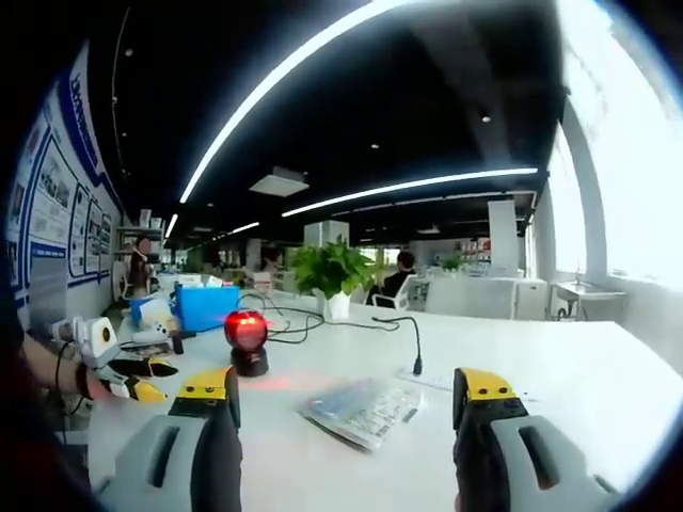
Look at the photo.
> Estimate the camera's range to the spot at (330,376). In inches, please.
16.5 inches.
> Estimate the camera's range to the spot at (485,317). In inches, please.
34.5 inches.
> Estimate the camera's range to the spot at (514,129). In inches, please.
79.6 inches.
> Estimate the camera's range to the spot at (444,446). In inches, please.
7.9 inches.
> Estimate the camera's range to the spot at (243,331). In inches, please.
15.2 inches.
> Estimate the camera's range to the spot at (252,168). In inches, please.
138.9 inches.
